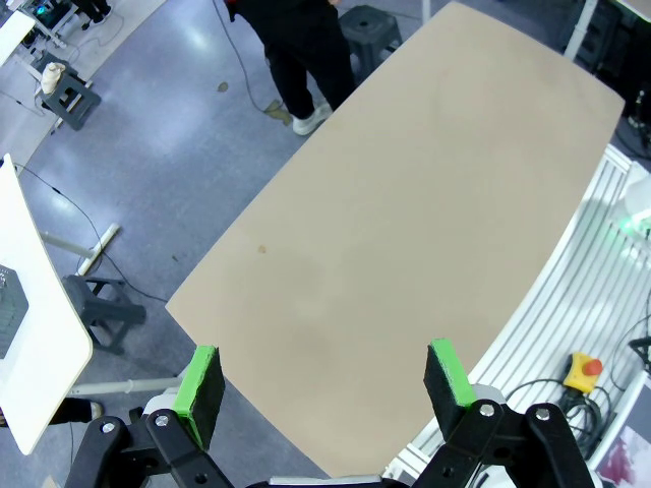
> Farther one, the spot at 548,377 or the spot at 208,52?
spot at 208,52
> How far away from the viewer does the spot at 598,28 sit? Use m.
1.56
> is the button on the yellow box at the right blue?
no, it's red
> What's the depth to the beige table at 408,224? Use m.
0.75
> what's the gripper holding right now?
nothing, it's empty
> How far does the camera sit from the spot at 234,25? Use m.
2.31
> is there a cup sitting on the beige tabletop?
no, there's no cup on the tabletop.
